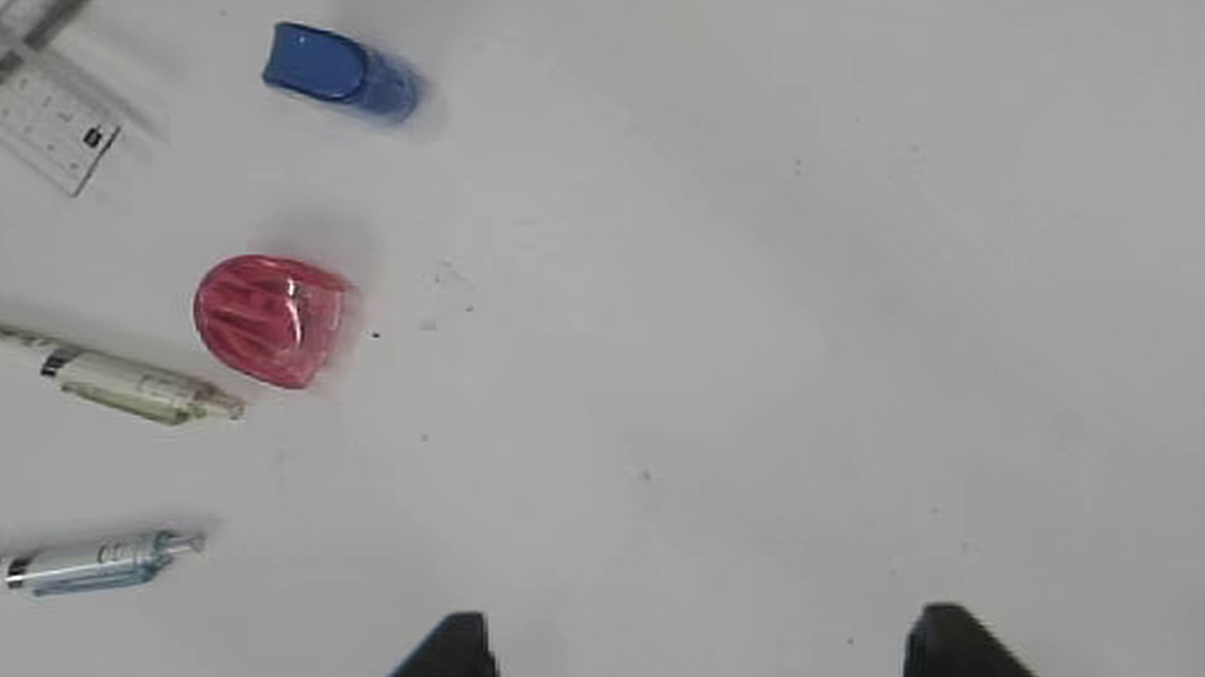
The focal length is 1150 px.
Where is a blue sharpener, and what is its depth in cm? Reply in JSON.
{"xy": [343, 71], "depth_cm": 32.3}
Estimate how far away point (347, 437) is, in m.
0.366
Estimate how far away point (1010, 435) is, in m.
0.343
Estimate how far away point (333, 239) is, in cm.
36.3
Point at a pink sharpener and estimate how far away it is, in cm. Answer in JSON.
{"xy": [277, 319], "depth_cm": 35.1}
